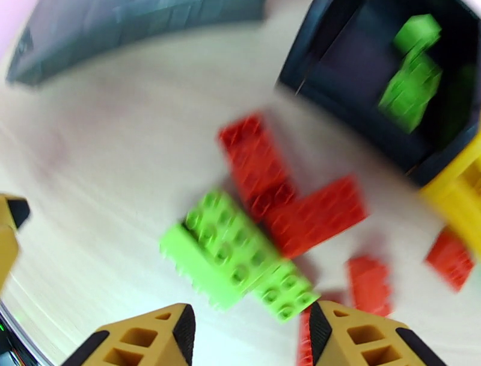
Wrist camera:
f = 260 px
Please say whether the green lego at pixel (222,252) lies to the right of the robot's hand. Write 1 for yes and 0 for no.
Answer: 0
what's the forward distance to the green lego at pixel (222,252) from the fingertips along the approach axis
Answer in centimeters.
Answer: 5.7 cm
